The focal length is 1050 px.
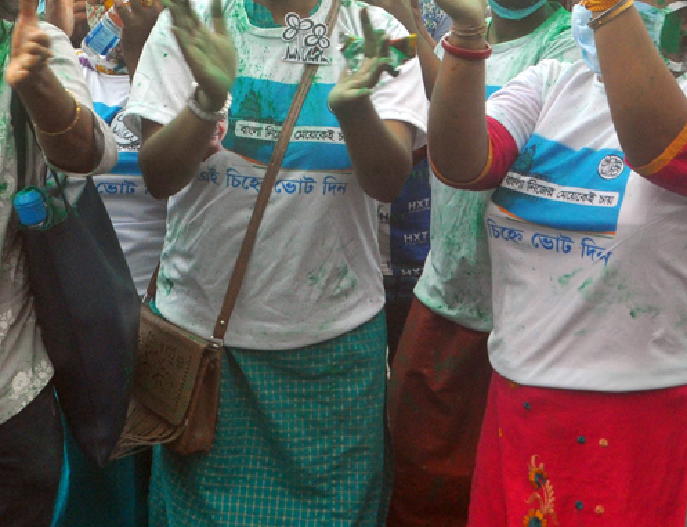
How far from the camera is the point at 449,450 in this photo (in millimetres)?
2821

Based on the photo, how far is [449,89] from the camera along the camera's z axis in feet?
6.78

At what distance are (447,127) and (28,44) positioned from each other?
818 mm

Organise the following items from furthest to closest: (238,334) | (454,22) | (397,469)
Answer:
(397,469) > (238,334) > (454,22)

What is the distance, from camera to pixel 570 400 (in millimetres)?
2108

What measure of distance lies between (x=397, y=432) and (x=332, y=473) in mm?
409

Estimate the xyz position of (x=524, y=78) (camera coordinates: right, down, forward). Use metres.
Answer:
(0.39, -0.40, 2.30)

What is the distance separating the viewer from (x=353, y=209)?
2422mm

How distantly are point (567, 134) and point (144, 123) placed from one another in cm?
91

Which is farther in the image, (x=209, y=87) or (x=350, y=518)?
(x=350, y=518)

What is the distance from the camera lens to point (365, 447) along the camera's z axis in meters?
2.52

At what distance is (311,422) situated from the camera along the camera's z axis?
8.05 ft

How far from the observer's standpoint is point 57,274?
204 centimetres

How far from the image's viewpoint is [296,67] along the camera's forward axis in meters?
2.38

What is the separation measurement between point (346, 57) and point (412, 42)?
6.2 inches

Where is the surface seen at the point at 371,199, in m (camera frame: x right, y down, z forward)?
(0.07, -0.15, 2.51)

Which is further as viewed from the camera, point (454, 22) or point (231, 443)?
point (231, 443)

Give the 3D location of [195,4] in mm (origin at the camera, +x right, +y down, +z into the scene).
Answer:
(-339, -594, 2379)

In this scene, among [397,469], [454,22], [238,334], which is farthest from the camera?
[397,469]

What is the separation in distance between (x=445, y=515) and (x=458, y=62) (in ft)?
4.26

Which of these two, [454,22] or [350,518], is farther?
[350,518]

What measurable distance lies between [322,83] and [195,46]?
0.40 m

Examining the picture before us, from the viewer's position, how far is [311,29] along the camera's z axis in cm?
238
